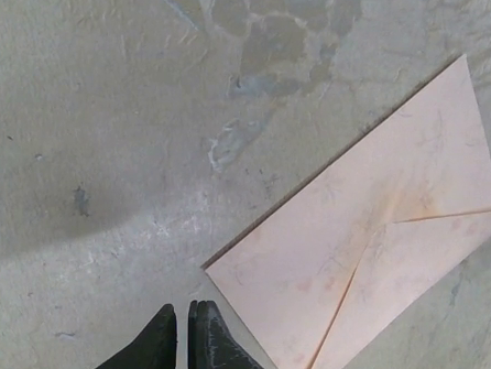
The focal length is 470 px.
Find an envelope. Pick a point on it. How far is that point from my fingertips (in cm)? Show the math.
Where the fingertips would meet: pixel (189, 307), depth ≈ 14.8 cm
Envelope: pixel (388, 219), depth ≈ 24.1 cm
Ahead = object depth - fingertip depth = 24.1 - 14.8 = 9.3 cm
Right of the fingertips ≈ 9.6 cm
Down from the fingertips ≈ -2.9 cm
Total distance = √(ahead² + right² + down²) = √(9.3² + 9.6² + (-2.9)²) = 13.7 cm
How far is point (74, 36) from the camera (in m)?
0.150
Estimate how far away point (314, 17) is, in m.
0.185
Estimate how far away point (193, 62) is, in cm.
17.0
